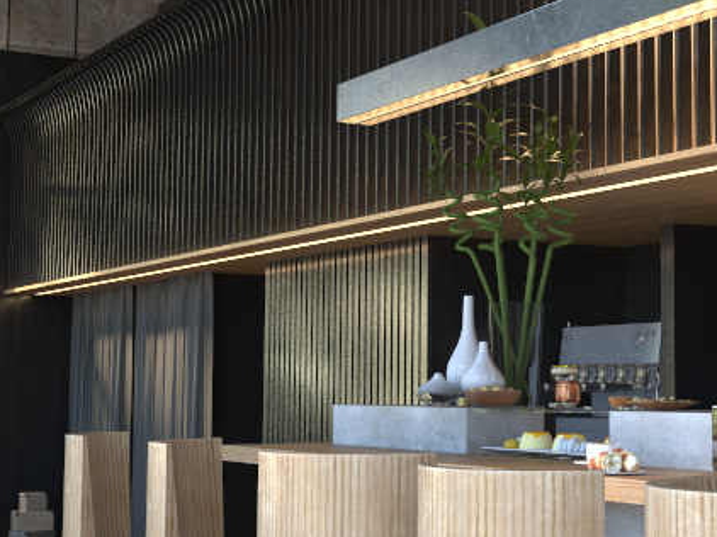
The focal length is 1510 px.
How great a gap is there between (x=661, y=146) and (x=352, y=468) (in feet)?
6.87

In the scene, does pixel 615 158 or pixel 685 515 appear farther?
pixel 615 158

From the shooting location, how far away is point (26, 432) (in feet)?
42.1

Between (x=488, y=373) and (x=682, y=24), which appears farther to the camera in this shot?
(x=488, y=373)

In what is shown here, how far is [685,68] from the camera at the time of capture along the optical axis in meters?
5.02

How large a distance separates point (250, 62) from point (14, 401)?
5383mm

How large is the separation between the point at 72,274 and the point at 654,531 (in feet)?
30.7

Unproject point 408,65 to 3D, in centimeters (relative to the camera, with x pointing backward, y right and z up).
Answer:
(-549, 18, 74)

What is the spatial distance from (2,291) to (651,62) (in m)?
8.59

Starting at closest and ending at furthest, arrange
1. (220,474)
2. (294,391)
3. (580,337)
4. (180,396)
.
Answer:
(220,474) → (580,337) → (294,391) → (180,396)

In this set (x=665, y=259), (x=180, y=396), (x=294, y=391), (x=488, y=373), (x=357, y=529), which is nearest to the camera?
(x=357, y=529)

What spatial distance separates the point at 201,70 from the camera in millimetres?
9121

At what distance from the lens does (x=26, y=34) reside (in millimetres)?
12358

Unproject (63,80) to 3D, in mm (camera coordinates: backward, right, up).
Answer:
(-11246, -2109, 1361)

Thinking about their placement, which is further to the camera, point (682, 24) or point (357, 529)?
point (682, 24)

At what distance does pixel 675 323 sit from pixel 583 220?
652mm

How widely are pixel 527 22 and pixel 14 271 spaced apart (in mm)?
8653

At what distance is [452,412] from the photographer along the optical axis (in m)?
5.09

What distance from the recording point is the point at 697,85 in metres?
4.91

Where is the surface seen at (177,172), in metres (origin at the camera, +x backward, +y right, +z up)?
(-9.44, -1.09, 0.59)

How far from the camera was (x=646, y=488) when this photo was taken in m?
2.35

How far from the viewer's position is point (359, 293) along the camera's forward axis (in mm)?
8249

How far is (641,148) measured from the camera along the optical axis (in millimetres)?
5180
